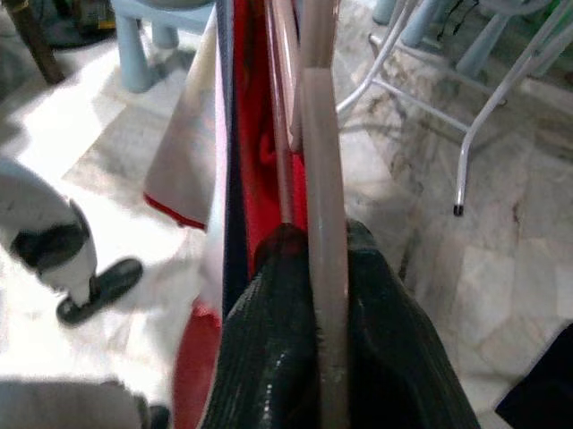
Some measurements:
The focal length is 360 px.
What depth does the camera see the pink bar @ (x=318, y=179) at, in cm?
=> 6.2
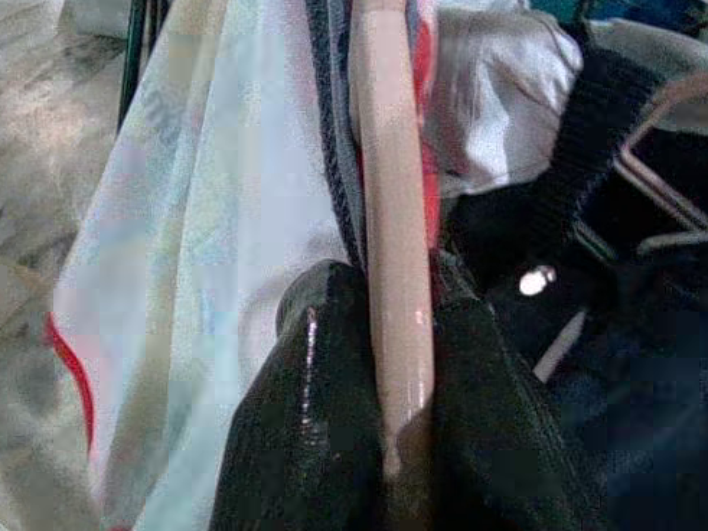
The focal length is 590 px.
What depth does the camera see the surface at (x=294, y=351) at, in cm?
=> 6.5
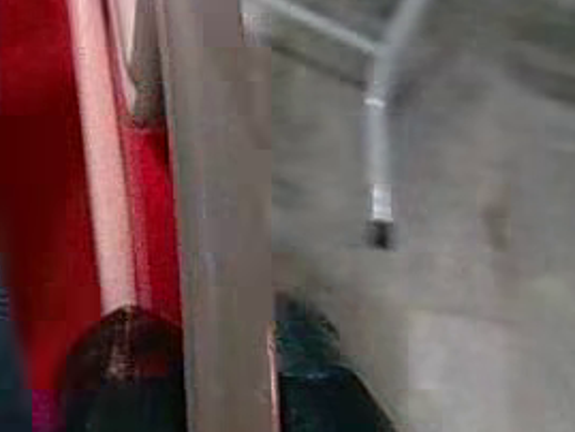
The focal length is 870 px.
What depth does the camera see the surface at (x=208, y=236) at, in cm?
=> 6.4
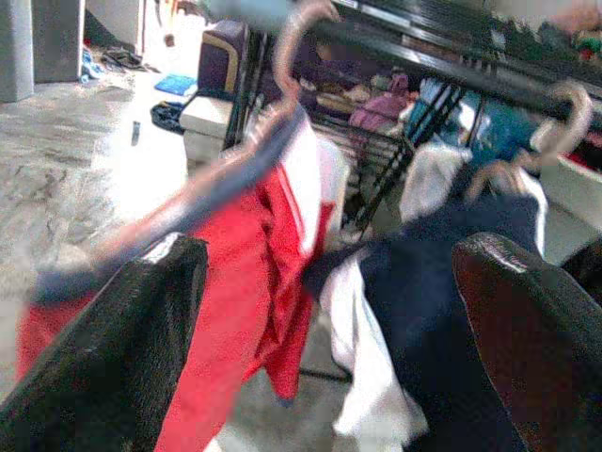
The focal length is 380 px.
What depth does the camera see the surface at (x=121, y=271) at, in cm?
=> 7.5
